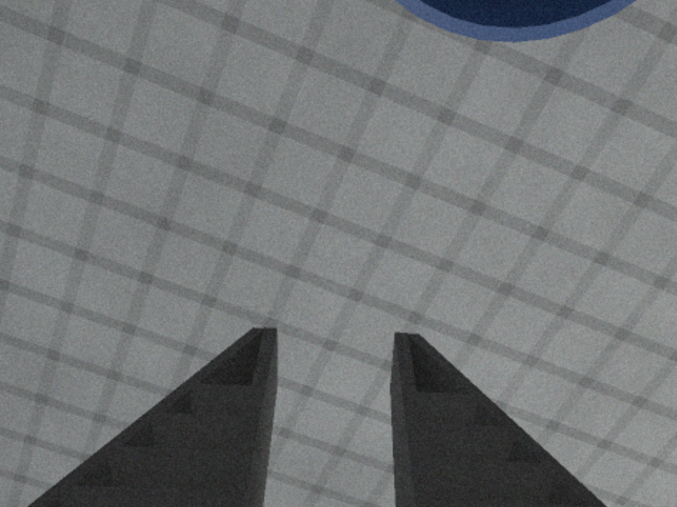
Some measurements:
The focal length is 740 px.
The spot at (x=100, y=232) lies at roughly 282 millimeters from the camera.
The camera depth at the spot at (x=110, y=419) is 326 millimeters.
Looking at the spot at (x=240, y=104) and the spot at (x=317, y=314), the one further back is the spot at (x=317, y=314).
The estimated depth of the spot at (x=474, y=206) from the camera is 273 millimeters.
The camera is separated from the spot at (x=643, y=173) by 265 millimeters.
In this image, the depth of the spot at (x=253, y=239) is roughly 282 millimeters.
The distance separating the spot at (x=100, y=232) and the spot at (x=643, y=173) is roughly 201 millimeters.
